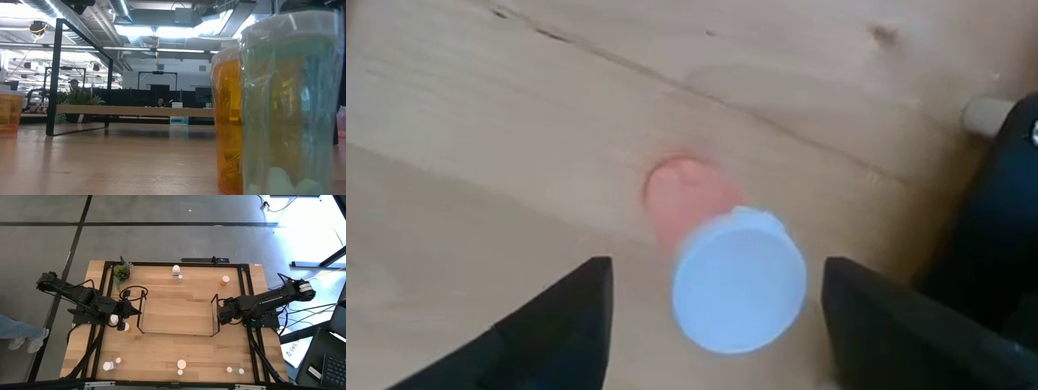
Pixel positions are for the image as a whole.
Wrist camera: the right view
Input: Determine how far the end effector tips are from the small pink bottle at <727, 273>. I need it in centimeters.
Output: 0.8 cm
